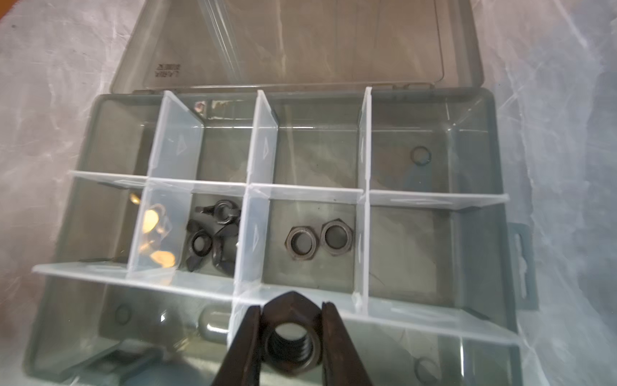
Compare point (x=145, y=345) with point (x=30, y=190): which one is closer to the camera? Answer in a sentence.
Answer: Measured from the camera, the closer of point (x=145, y=345) and point (x=30, y=190) is point (x=145, y=345).
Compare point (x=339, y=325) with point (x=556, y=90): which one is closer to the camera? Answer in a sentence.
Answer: Measured from the camera, the closer of point (x=339, y=325) and point (x=556, y=90) is point (x=339, y=325).
